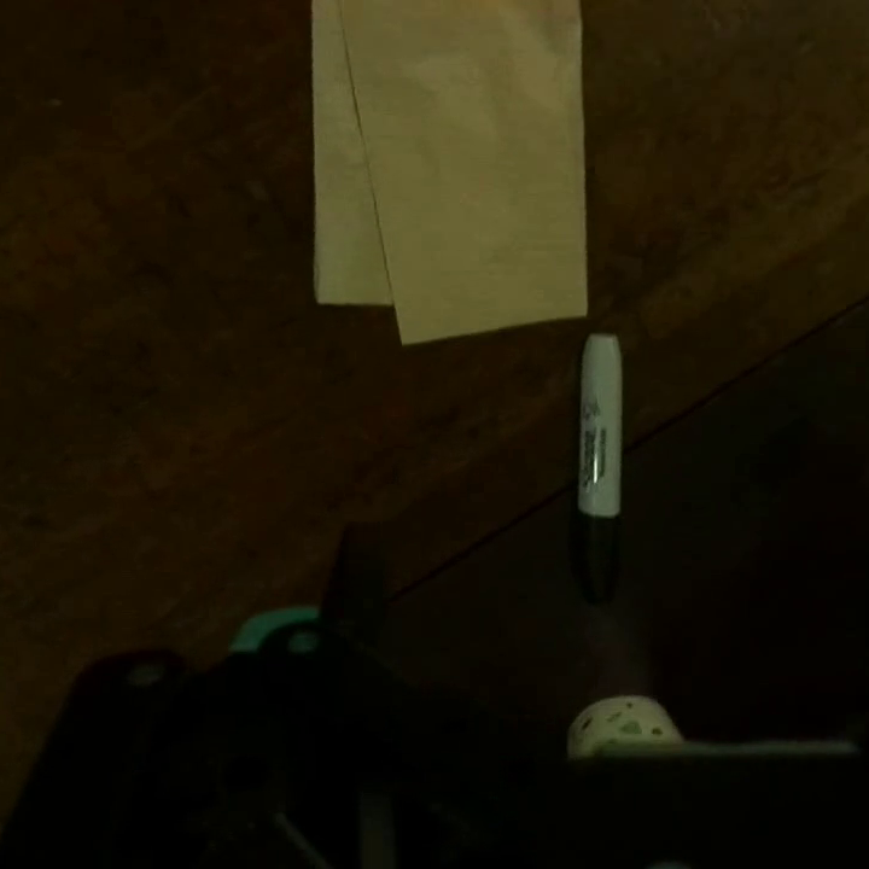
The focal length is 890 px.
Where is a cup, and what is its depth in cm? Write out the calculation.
Pixel: (628, 719)
Opposite edges: (568, 732), (672, 719)
Span in pixels = sqrt((672 - 568)^2 + (732 - 719)^2) = 105 px
Physical span: about 5.6 cm
Distance from the camera = focal length * physical span / span in pixels = 890 * 5.6 / 105 = 47.5 cm
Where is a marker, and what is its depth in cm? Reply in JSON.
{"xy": [600, 427], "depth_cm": 41.6}
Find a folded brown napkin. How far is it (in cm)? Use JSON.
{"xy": [472, 170], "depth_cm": 37.9}
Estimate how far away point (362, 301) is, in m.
0.397
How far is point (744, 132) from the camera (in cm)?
38.0
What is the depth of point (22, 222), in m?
0.379
